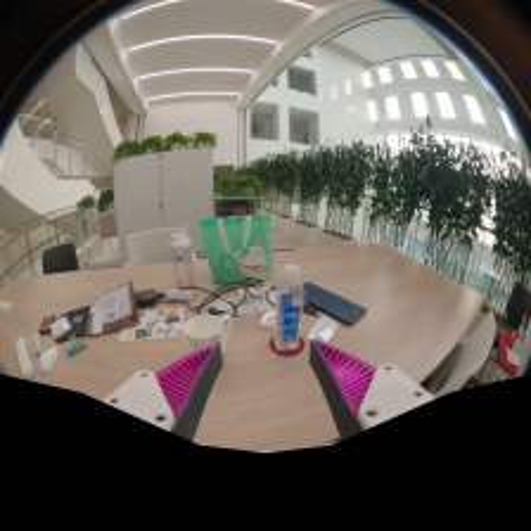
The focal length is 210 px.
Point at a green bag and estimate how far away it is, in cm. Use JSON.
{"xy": [235, 247], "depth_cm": 77.0}
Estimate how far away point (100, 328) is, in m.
0.465
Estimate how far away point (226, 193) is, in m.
3.027
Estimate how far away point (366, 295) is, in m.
0.740
